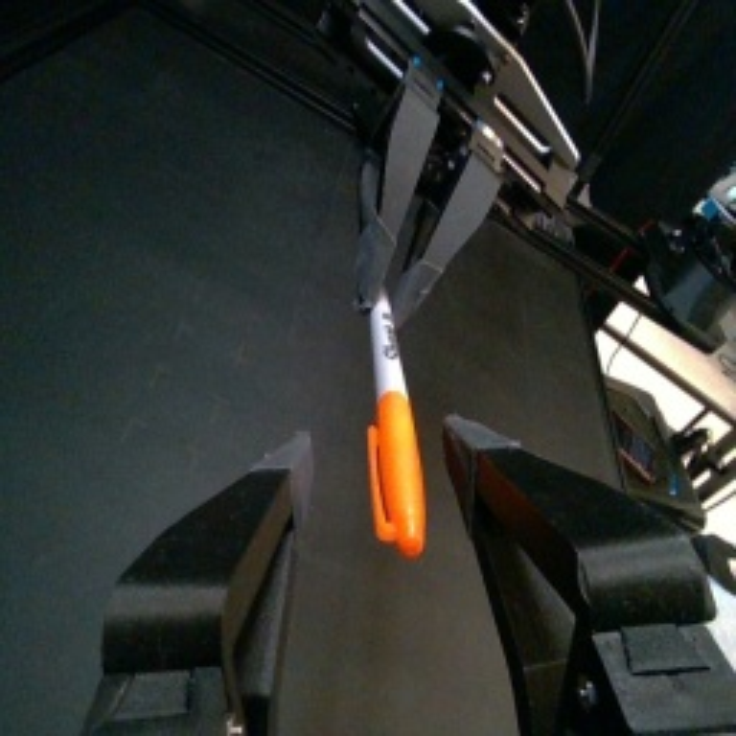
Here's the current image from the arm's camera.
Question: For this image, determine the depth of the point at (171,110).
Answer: 569 mm from the camera.

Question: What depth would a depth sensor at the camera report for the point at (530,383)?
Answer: Close to 565 mm.

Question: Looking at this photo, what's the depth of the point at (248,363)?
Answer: Roughly 415 mm from the viewpoint.

